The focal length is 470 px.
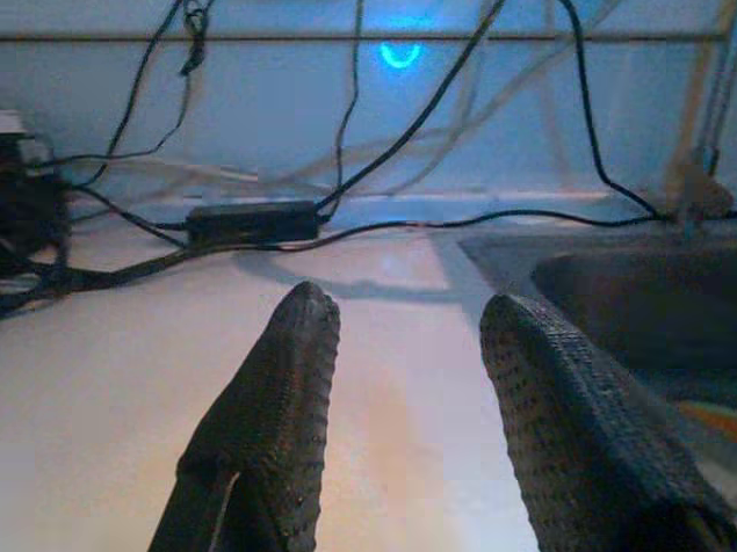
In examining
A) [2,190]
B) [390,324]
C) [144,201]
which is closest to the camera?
[390,324]

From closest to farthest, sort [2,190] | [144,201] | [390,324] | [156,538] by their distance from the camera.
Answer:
[156,538]
[390,324]
[2,190]
[144,201]

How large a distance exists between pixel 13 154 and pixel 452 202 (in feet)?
1.450

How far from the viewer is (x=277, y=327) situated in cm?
8.2

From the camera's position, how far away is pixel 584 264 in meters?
0.479

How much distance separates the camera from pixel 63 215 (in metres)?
0.501

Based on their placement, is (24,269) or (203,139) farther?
(203,139)

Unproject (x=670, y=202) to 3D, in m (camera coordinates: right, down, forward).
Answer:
(0.338, -0.083, 0.518)

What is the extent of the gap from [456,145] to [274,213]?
21.4cm

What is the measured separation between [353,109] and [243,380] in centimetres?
46.4

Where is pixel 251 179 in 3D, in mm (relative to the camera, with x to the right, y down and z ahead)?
(-132, -108, 525)

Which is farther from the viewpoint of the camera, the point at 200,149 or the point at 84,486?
the point at 200,149

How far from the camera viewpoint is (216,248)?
18.20 inches

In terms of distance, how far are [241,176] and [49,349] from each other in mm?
283

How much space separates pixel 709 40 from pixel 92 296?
630 millimetres

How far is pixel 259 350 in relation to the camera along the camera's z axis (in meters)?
0.076

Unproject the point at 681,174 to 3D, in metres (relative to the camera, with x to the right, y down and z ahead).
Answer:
(0.325, -0.105, 0.478)

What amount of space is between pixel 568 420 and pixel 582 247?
46.9 cm

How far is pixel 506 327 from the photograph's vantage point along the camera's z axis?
0.087 m

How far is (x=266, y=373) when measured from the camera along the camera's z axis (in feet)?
0.230

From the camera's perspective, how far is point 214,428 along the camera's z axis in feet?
0.210

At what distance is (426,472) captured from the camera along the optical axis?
19.3 centimetres

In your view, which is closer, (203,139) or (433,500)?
(433,500)
